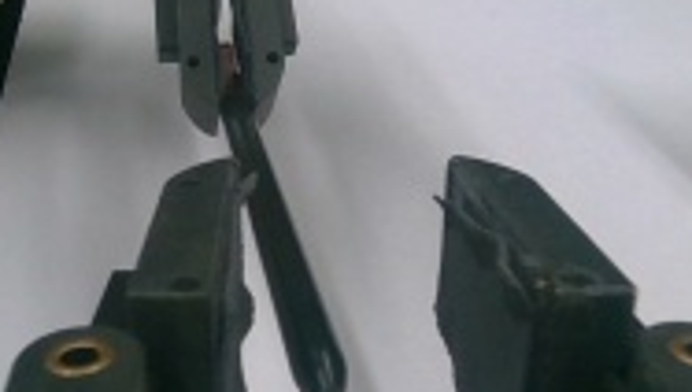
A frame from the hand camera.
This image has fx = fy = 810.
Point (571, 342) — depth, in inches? 2.9 inches
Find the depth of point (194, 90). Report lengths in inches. 7.2 inches
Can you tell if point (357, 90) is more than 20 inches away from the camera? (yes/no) No
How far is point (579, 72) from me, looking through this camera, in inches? 14.9 inches
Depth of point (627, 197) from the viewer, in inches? 11.7 inches
